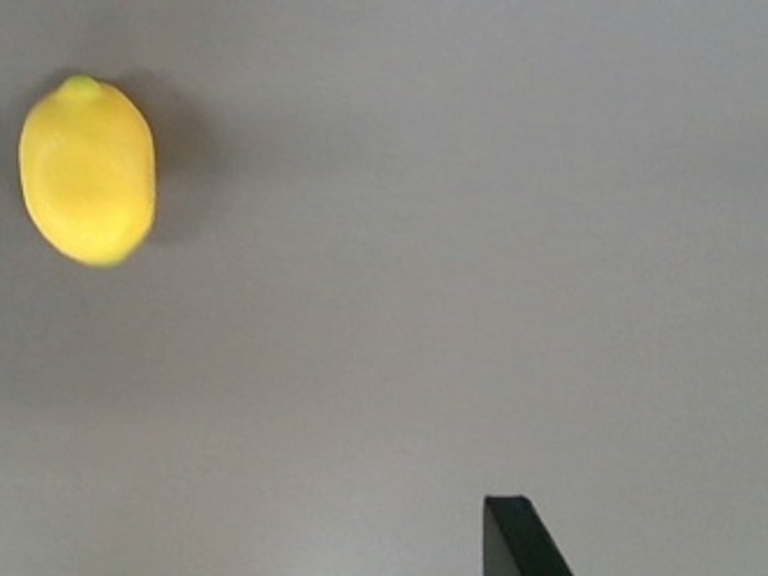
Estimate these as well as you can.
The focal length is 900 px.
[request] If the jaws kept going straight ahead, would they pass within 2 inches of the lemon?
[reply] No
